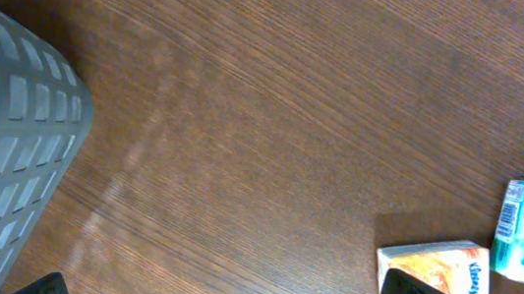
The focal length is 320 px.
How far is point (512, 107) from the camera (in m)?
0.253
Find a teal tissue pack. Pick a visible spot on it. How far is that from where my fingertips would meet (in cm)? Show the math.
Where the fingertips would meet: pixel (224, 288), depth ≈ 9.5 cm
Teal tissue pack: pixel (515, 253), depth ≈ 24.0 cm
Ahead = object depth - fingertip depth = 24.0 - 9.5 = 14.5 cm
Right of the fingertips ≈ 22.0 cm
Down from the fingertips ≈ 2.5 cm
Distance = √(ahead² + right² + down²) = √(14.5² + 22.0² + 2.5²) = 26.5 cm
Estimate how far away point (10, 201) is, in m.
0.194
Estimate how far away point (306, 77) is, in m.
0.263
